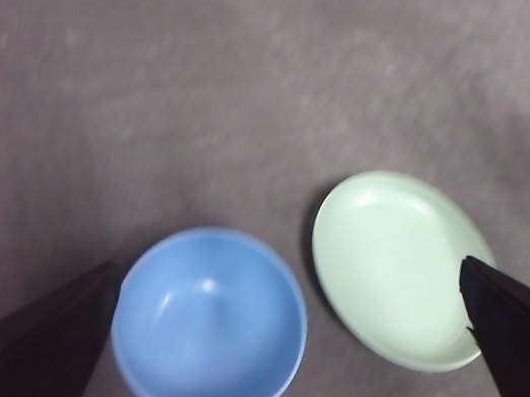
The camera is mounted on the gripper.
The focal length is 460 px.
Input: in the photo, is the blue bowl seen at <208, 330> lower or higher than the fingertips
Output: lower
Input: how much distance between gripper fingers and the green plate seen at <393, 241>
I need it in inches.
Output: 14.8
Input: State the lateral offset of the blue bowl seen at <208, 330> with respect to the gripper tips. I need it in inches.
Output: left by 2.7
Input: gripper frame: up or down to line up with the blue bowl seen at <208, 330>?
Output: down
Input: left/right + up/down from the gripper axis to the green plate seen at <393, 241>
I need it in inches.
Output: right by 4.1 and down by 6.9
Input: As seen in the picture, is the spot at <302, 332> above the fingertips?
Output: no
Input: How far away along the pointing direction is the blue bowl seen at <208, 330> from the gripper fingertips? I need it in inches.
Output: 7.8
